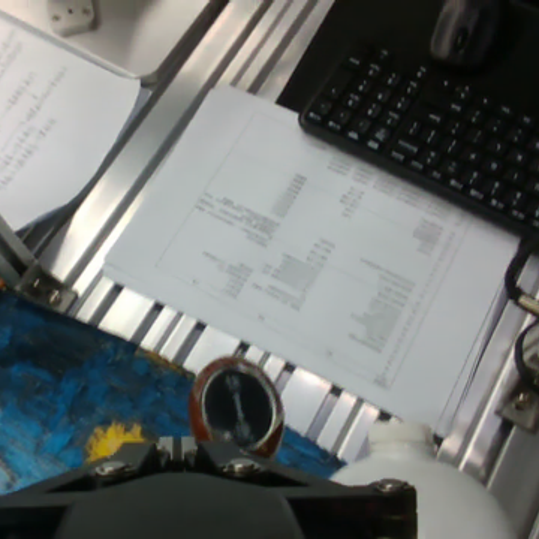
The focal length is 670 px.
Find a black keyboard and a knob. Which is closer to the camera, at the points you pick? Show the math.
Black keyboard: at (470, 135), depth ~ 57.9 cm
Knob: at (234, 407), depth ~ 27.8 cm
Comparison: 27.8 < 57.9
Answer: knob
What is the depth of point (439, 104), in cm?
59.5
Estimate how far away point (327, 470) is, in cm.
50.5
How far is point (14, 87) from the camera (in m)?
0.67
